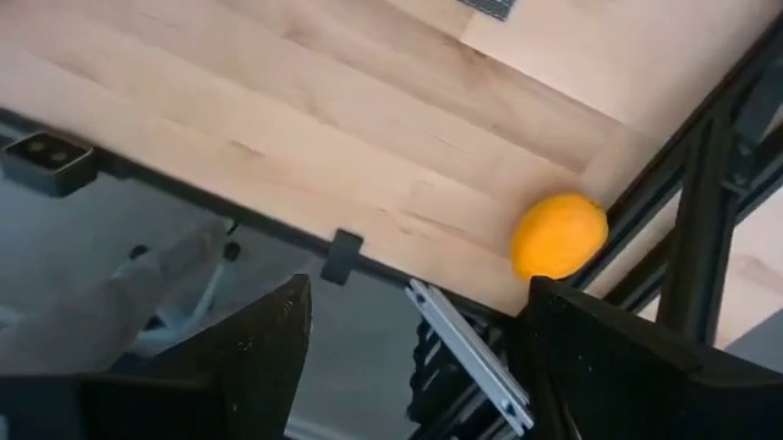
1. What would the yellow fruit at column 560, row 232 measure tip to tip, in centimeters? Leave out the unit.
7.5
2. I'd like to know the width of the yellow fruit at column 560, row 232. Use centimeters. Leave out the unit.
5.4
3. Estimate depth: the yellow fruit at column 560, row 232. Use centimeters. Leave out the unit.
28.2
